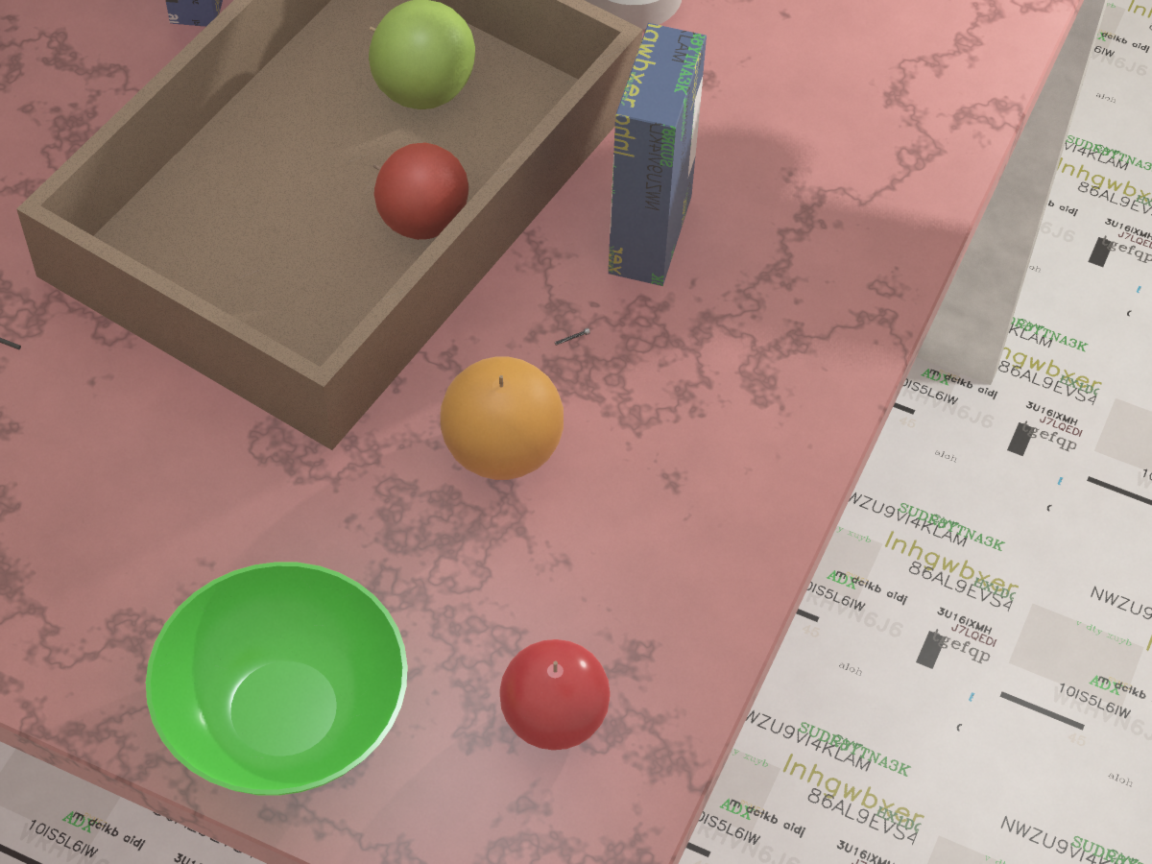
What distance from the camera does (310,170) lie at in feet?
5.41

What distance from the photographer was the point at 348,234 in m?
1.62

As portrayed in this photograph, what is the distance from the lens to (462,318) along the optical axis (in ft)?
5.19

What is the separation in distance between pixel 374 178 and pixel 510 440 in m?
0.29

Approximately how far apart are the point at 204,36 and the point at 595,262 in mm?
324

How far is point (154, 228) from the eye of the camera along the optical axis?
1617 millimetres

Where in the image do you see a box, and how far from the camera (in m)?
(655,153), 1.484 m

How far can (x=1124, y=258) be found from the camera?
2428 millimetres

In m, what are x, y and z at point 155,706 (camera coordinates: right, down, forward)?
(-0.253, 0.165, 1.360)

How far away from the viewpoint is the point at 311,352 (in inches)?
61.39

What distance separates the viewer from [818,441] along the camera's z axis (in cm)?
153.0

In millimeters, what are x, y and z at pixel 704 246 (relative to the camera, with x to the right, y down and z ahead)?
(92, -133, 1621)

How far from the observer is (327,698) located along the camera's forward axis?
55.60 inches

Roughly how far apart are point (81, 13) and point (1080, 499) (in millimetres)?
1096

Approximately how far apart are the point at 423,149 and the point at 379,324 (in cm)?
15.7

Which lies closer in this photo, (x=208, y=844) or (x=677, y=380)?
(x=677, y=380)

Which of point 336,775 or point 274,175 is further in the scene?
point 274,175

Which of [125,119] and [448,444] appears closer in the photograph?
[448,444]
